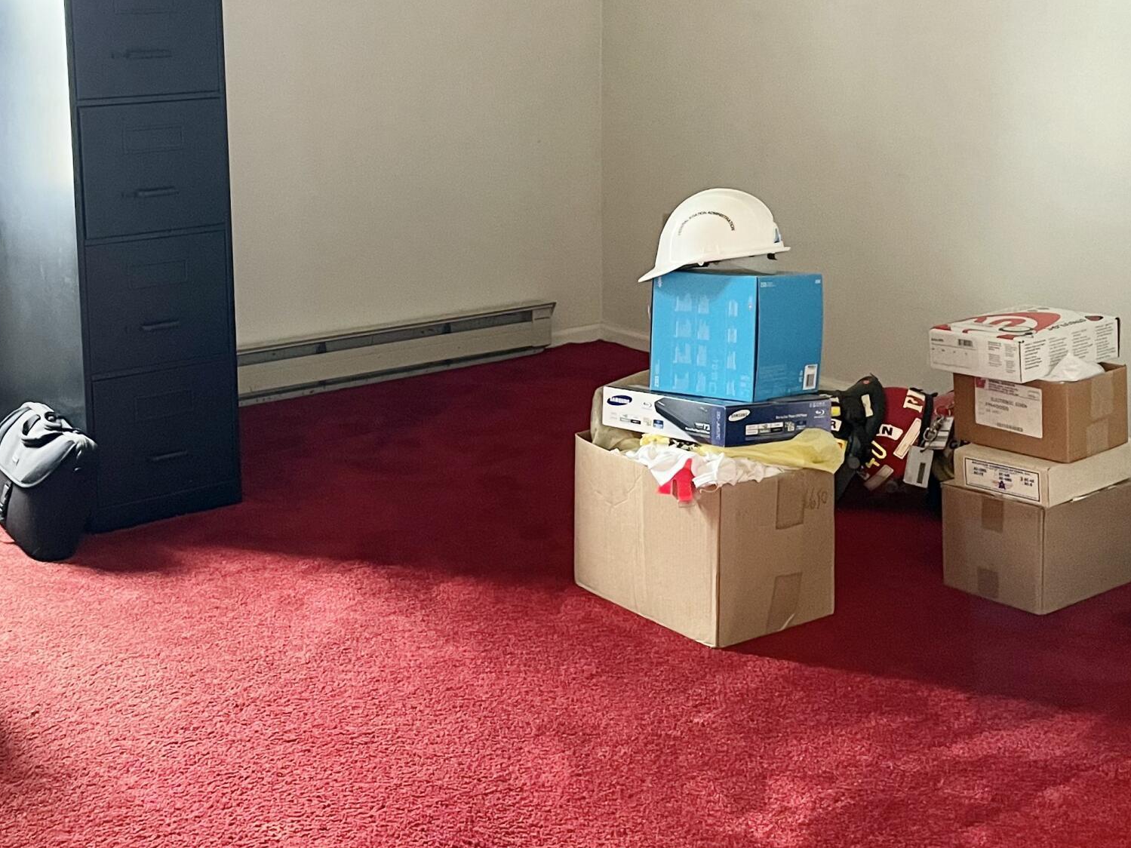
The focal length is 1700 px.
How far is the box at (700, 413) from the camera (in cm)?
340.7
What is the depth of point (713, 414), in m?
3.37
